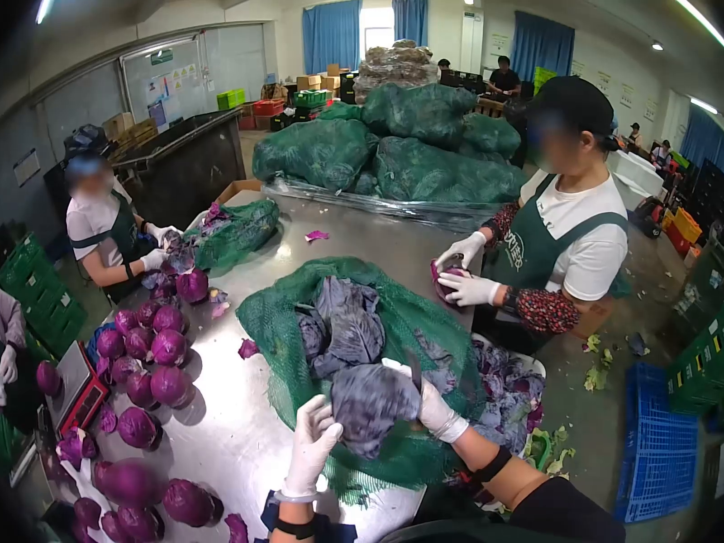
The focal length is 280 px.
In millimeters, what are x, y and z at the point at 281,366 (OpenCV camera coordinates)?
(-178, 210, 570)

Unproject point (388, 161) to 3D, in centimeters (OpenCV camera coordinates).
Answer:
(11.7, -49.5, 118.0)

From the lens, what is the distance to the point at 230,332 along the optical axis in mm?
771

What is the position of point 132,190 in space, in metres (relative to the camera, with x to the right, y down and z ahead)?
(-1.842, -0.633, 1.588)

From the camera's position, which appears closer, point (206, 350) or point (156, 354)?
point (156, 354)

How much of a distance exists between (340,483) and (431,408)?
1.022 ft

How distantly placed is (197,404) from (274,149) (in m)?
1.140

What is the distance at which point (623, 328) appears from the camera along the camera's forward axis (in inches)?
57.86

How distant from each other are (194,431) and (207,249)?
653 mm

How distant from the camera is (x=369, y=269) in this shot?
0.901 meters

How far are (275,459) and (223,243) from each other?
2.601 ft

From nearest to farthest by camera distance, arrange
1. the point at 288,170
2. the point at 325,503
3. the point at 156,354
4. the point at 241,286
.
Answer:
the point at 325,503, the point at 156,354, the point at 241,286, the point at 288,170

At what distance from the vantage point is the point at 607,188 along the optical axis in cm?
45.4

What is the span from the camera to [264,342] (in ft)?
2.099

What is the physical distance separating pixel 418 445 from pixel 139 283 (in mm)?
1169

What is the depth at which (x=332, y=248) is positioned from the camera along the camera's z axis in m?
1.104

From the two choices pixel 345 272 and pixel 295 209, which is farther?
pixel 295 209

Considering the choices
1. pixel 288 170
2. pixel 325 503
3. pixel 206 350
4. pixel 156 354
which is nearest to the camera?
pixel 325 503

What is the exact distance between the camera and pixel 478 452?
0.334m

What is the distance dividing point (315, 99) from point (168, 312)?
529.2cm

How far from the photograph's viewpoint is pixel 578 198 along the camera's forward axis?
506mm

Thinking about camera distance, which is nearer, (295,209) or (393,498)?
(393,498)

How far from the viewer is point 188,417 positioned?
0.556 m
